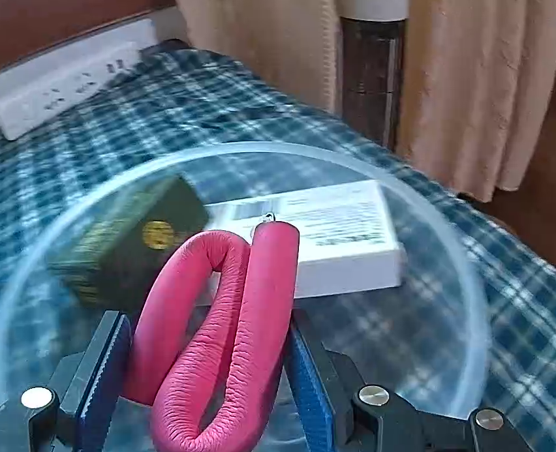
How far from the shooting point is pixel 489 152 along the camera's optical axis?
1.102 m

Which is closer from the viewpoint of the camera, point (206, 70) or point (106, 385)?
point (106, 385)

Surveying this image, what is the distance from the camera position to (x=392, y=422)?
0.072 m

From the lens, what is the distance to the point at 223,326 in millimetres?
111

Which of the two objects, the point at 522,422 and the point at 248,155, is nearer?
the point at 522,422

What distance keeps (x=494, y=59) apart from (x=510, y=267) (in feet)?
3.102

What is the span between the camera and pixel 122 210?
0.171 m

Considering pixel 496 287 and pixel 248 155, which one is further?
pixel 248 155

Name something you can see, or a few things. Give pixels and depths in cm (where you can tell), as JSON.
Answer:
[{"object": "dark green box", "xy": [128, 259], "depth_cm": 16.0}, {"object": "white box", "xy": [344, 239], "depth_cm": 17.8}, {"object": "clear plastic bowl", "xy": [461, 383]}, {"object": "folded pink leather roll", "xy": [220, 344], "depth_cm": 10.8}]

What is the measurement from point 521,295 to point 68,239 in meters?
0.249

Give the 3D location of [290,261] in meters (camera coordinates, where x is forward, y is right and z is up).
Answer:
(0.120, 0.004, -0.010)

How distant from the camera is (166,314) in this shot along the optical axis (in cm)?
11.1

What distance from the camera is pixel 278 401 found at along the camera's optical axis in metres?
0.160

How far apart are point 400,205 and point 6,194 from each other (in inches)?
11.87

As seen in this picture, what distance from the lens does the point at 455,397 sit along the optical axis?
0.408 feet

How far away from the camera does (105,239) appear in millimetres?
157

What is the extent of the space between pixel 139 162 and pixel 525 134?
1.237 m

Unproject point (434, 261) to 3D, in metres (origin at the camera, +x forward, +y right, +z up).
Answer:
(0.188, 0.078, -0.017)
